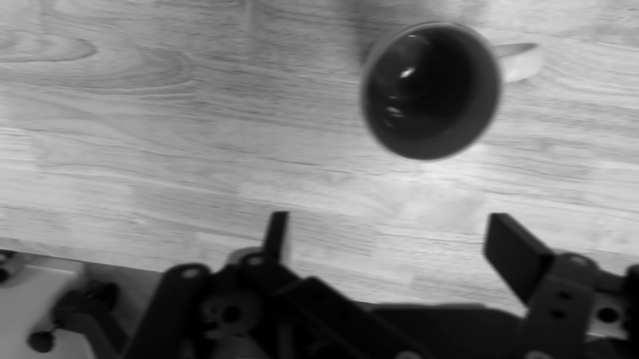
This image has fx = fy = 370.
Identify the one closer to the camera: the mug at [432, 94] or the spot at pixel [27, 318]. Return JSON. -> {"result": "mug at [432, 94]"}
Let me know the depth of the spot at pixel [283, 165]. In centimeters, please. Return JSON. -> {"result_cm": 38.8}
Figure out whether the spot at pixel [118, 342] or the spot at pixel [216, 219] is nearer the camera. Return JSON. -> {"result": "spot at pixel [216, 219]"}
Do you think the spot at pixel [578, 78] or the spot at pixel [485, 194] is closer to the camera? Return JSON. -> {"result": "spot at pixel [578, 78]"}
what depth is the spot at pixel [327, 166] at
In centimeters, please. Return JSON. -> {"result_cm": 38.4}
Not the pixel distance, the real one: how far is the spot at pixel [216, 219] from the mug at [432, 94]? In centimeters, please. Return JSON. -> {"result_cm": 27.0}
